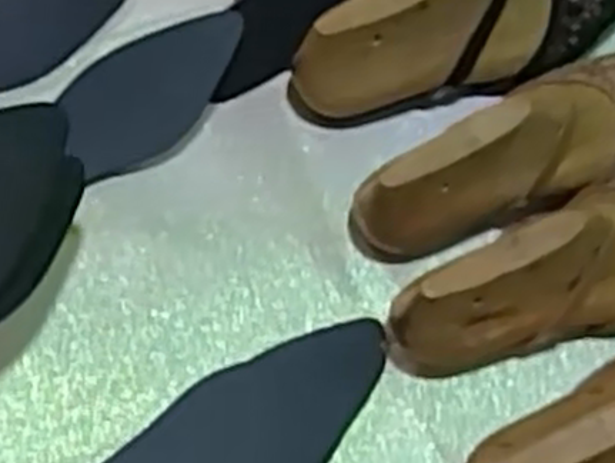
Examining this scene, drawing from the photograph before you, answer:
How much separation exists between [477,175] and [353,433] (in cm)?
16.8

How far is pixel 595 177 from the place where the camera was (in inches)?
27.84

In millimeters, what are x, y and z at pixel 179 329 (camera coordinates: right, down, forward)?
(-79, 60, 664)

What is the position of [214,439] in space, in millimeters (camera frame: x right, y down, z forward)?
(-54, 122, 633)

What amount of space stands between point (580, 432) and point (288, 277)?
0.202 metres

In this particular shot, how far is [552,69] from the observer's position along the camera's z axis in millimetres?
745

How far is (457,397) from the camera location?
673mm

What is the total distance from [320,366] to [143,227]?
14.4cm

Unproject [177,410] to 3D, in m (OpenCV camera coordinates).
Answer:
(-0.077, 0.106, 0.637)

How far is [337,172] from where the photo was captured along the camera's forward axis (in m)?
0.732

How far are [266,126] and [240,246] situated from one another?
9.0cm

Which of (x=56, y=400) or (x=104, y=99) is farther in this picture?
(x=104, y=99)

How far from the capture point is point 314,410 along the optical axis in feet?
2.145

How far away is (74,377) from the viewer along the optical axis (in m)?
0.642

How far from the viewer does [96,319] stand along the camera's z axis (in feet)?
2.167

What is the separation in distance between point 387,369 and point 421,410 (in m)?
0.032

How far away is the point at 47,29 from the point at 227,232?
0.199m

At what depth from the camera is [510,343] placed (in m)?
0.656

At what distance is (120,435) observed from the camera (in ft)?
2.062
